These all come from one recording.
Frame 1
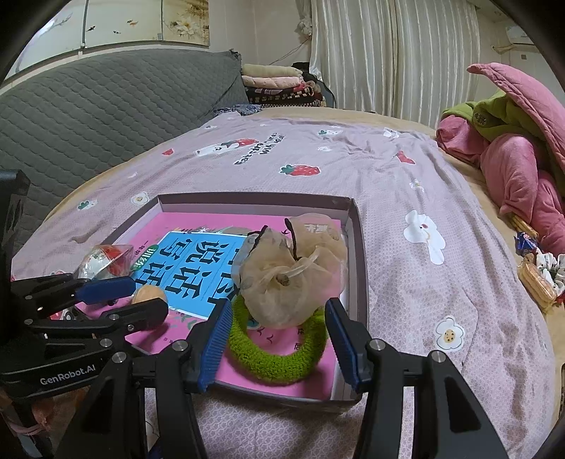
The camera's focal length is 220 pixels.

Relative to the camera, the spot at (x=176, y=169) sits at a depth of 445 mm.
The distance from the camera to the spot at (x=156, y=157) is 558 mm.
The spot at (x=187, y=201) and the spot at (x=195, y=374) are 289 mm apart.
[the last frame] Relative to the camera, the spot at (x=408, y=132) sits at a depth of 660 mm.
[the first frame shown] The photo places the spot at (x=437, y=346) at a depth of 132 mm.
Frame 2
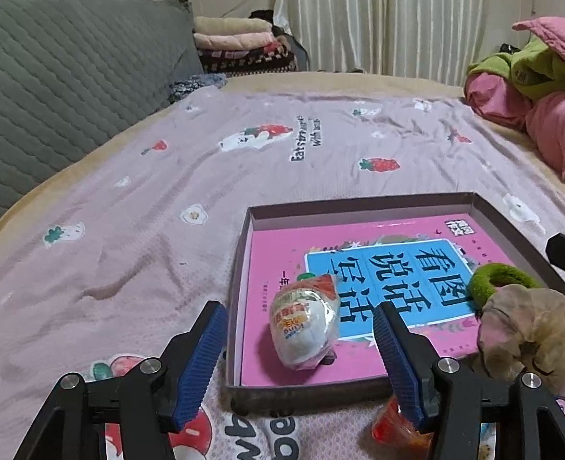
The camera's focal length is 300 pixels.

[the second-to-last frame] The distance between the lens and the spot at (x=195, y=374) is 63 mm.
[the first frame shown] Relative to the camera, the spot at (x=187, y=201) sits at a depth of 305 mm.
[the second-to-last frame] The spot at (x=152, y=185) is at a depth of 383 mm.
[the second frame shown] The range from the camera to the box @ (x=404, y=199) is 344 mm.
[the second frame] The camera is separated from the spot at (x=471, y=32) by 1993 mm.
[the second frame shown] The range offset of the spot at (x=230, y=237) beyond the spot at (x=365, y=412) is 176 mm.
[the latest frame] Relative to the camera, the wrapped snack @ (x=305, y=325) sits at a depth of 177 mm.
